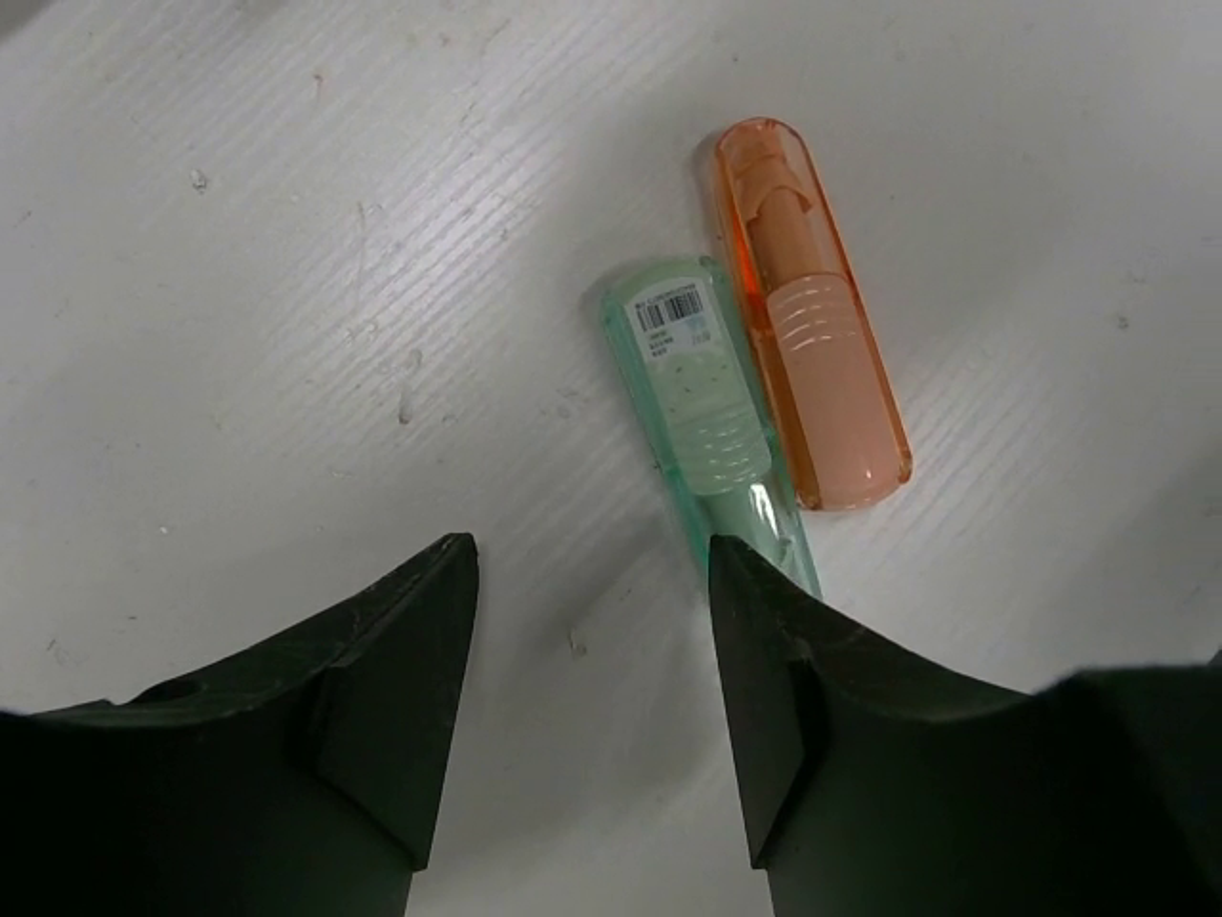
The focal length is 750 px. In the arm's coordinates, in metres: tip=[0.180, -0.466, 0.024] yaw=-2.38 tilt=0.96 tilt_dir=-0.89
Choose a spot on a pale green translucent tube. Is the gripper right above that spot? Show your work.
Pale green translucent tube: at (673, 325)
Going straight down, the gripper lands at: (583, 548)
Gap right in the picture ≈ 0.017 m
Gap up in the picture ≈ 0.044 m
Picture right, in the arm's axes = (cos(yaw), sin(yaw)) = (cos(-2.38), sin(-2.38)) = (-0.724, -0.690)
Picture up, in the arm's axes = (-sin(yaw), cos(yaw)) = (0.690, -0.724)
Move = gap right × picture right + gap up × picture up = 0.017 × (-0.724, -0.690) + 0.044 × (0.690, -0.724) = (0.018, -0.044) m
Goal = tip + move = (0.180, -0.466) + (0.018, -0.044) = (0.198, -0.510) m
Distance to move = √(0.018² + (-0.044)²) = 0.048 m
Lined up (within 0.02 m)? 0.048 ≥ 0.02, so no
